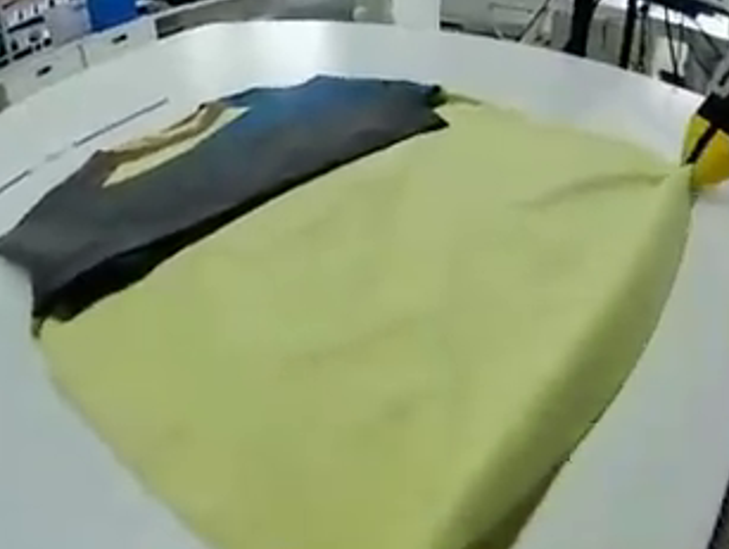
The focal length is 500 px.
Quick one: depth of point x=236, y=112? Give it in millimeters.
429 millimeters

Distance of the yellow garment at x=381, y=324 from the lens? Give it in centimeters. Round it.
19 centimeters

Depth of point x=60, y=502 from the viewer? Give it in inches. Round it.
5 inches

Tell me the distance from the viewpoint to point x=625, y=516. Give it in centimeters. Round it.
12 centimeters

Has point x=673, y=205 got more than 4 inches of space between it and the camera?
yes

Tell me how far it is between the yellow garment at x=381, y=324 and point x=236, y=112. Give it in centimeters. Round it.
31 centimeters

